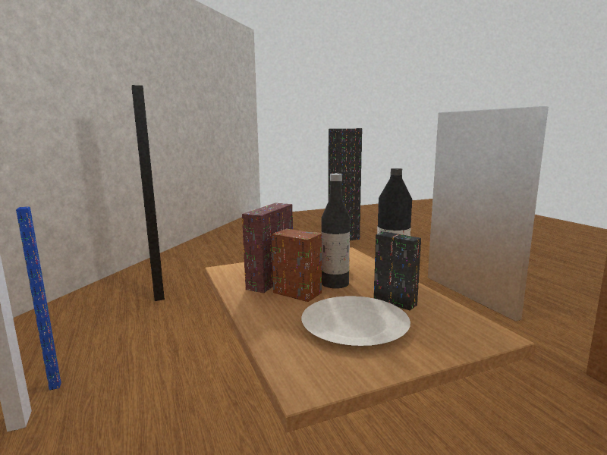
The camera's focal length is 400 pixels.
Which is farther from the spot the photo was taken from, pixel [335, 218] or the plate seen at [356, 321]?
[A] pixel [335, 218]
[B] the plate seen at [356, 321]
-> A
What's the distance between the bottle seen at [335, 238] and the box seen at [397, 269]?
[A] 6.5 cm
[B] 9.2 cm
[C] 13.0 cm
[D] 18.3 cm
-> D
How far does the camera sit from the bottle seen at [335, 238]?
[A] 104.5 cm
[B] 173.2 cm
-> A
Identify the one closer to the camera: pixel [72, 378] or the box seen at [397, 269].
[A] pixel [72, 378]
[B] the box seen at [397, 269]
-> B
Estimate the camera's range to pixel [351, 265].
[A] 125.5 cm
[B] 215.9 cm
-> A
